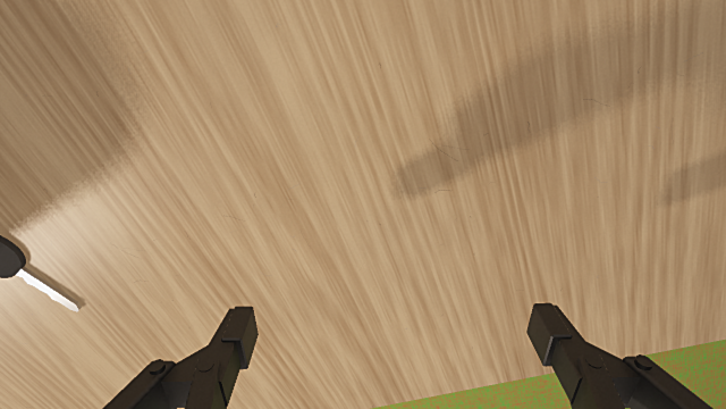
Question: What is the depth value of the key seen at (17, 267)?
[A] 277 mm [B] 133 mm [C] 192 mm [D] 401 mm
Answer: [C] 192 mm

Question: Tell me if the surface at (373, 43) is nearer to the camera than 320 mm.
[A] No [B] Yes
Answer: [B] Yes

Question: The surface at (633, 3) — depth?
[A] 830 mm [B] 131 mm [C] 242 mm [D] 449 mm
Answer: [B] 131 mm

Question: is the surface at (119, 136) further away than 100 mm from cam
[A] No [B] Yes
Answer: [B] Yes

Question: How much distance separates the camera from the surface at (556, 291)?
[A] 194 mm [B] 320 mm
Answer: [A] 194 mm

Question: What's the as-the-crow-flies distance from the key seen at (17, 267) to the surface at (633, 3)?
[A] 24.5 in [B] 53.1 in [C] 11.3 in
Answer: [C] 11.3 in

